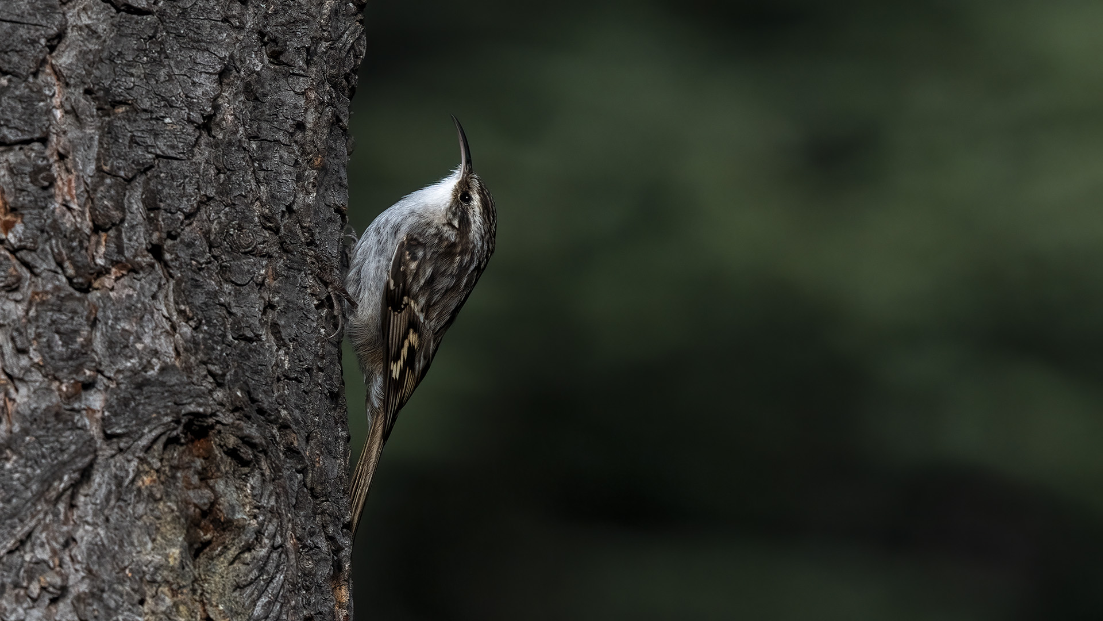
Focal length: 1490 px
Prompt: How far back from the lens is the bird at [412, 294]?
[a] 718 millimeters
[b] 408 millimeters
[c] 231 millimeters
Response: [b] 408 millimeters

